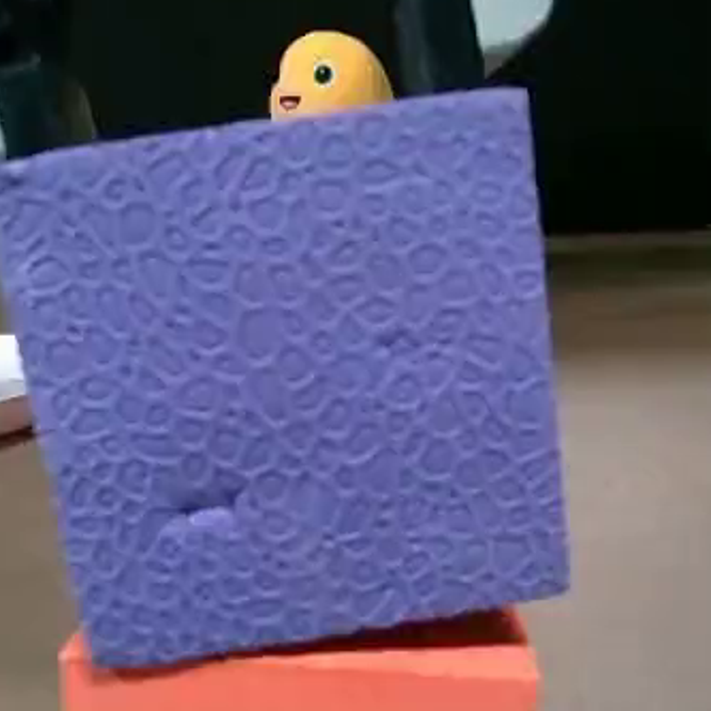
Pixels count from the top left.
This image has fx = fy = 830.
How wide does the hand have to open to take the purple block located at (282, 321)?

It measures about 5.5 cm.

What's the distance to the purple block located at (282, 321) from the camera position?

The depth is 8.6 cm.

